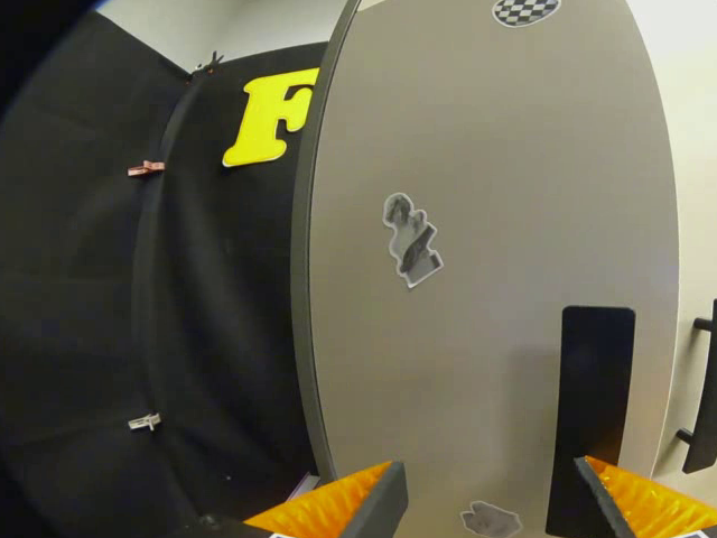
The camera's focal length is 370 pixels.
### Could you estimate how far the spot at pixel (x=277, y=280) is from the camera (inches)? Digits only.
34.3

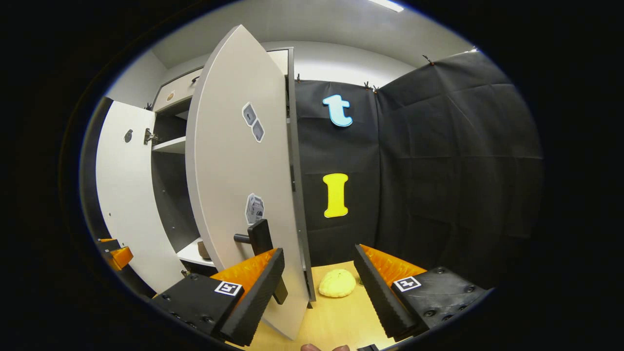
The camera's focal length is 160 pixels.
### Could you estimate how far the spot at pixel (x=361, y=170) is from the camera (inches)? Digits only.
42.3

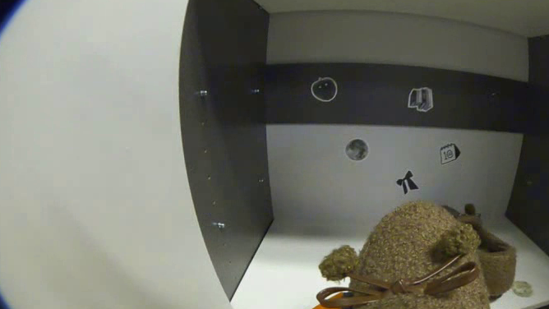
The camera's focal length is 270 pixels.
### Could you estimate how far the fuzzy brown shoe at (x=415, y=274) is from the camera (inches)? Digits only.
4.2

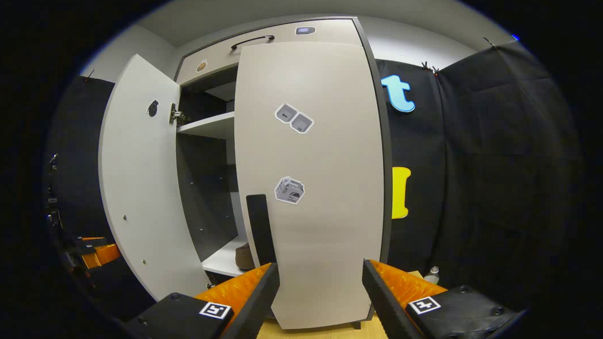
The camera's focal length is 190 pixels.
### Could you estimate how far the small bottle at (x=433, y=274) is from the camera (inches)? Digits only.
16.9

